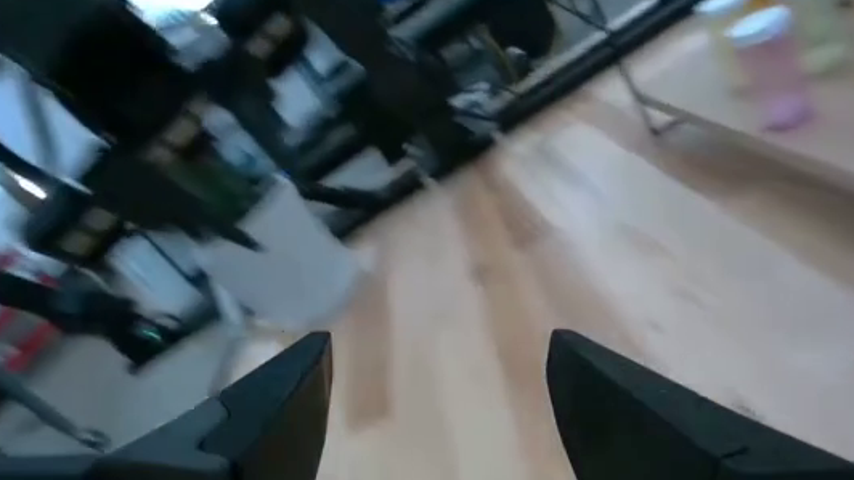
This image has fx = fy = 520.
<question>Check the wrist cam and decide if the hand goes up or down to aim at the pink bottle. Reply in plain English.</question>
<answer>In the picture, up.</answer>
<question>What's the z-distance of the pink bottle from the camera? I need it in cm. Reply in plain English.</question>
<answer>About 26.5 centimeters from the camera.</answer>
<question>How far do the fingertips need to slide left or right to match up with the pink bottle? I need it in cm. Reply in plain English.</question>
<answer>For the pink bottle: 17.7 centimeters to the right.</answer>
